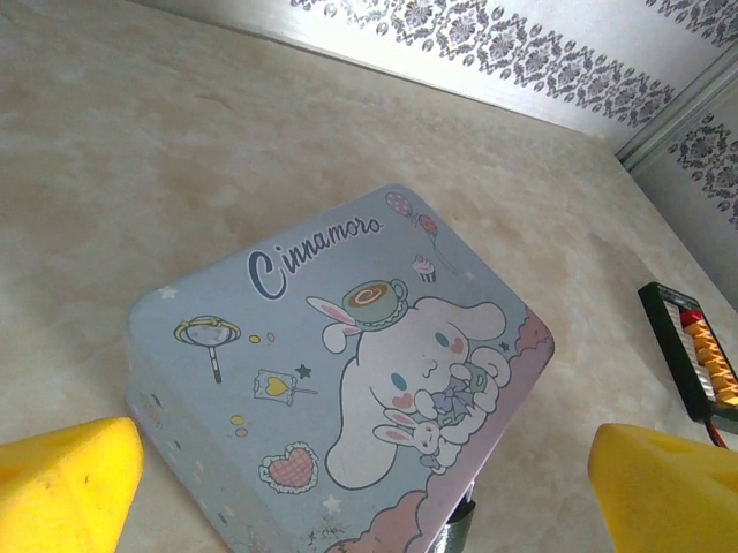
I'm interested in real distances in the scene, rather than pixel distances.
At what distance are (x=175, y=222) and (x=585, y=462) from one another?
30.7 centimetres

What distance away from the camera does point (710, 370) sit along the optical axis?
40.3 cm

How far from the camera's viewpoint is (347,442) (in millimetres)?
159

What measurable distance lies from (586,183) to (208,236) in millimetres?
490

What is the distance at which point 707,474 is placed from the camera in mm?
70

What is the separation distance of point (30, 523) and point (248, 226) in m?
0.24

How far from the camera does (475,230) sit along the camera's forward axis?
0.41 meters

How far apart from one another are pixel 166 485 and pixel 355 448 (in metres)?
0.09

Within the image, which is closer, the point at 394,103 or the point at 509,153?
the point at 394,103

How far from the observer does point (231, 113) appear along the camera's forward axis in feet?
1.16

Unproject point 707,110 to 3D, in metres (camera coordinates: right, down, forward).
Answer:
(0.497, -0.244, 0.643)

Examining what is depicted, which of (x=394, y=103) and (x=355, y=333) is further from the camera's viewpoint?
(x=394, y=103)

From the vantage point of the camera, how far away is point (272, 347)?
0.551 ft

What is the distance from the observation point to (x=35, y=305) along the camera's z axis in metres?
0.21

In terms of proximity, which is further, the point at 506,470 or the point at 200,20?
the point at 200,20

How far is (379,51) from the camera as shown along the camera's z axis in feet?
1.62

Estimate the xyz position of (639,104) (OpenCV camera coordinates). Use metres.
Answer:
(0.405, -0.257, 0.654)

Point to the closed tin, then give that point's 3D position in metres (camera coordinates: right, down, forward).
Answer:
(347, 379), at (-0.005, 0.038, 0.174)
